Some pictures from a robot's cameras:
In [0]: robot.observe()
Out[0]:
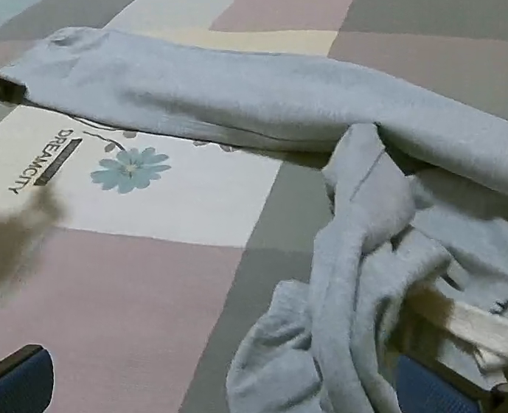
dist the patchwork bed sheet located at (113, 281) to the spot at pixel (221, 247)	81 mm
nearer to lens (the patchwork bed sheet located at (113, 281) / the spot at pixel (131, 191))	the patchwork bed sheet located at (113, 281)
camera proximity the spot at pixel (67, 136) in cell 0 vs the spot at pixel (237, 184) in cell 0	the spot at pixel (237, 184) in cell 0
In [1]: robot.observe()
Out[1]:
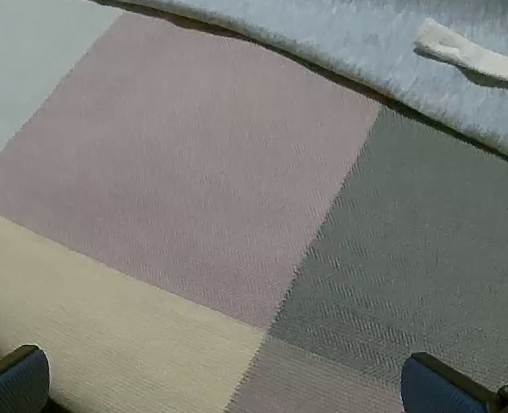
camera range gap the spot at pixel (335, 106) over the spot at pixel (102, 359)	44 mm
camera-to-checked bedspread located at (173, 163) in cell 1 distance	238 mm
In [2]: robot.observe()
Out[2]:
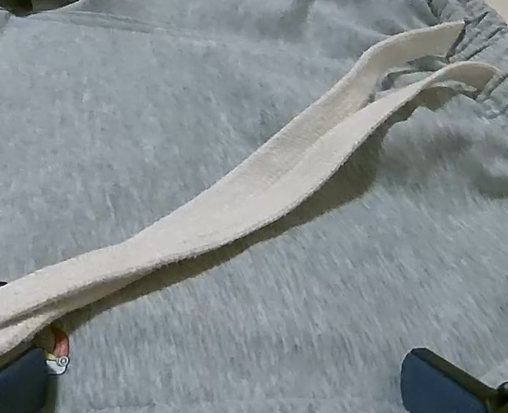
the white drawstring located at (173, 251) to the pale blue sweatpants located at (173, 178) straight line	40 mm
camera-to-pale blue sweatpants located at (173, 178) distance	203 mm
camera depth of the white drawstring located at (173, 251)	173 mm
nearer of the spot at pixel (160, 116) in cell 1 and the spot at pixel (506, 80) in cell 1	the spot at pixel (506, 80) in cell 1
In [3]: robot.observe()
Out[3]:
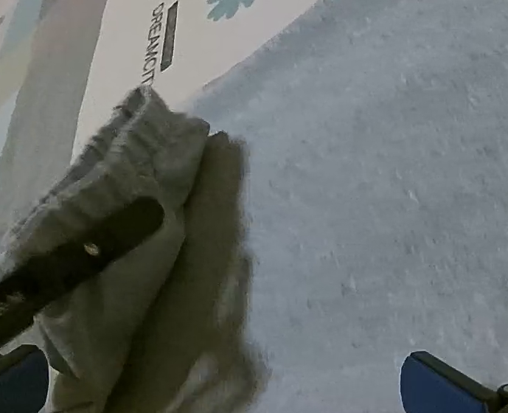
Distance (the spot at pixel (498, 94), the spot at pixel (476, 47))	27 mm
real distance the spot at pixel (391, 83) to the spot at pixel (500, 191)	80 mm
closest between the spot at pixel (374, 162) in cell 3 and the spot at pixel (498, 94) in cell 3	the spot at pixel (498, 94) in cell 3
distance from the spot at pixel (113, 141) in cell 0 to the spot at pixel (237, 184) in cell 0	153 mm
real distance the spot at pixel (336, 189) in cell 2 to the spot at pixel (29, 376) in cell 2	130 mm
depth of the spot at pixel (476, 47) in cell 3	219 mm
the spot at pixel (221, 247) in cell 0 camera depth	392 mm
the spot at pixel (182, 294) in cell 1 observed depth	203 mm
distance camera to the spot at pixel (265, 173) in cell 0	451 mm
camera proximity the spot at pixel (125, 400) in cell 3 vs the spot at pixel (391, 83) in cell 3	the spot at pixel (391, 83) in cell 3
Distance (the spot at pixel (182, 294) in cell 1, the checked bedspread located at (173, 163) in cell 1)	63 mm
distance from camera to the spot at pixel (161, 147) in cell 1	245 mm
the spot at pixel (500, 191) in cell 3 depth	193 mm
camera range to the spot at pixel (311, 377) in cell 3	225 mm
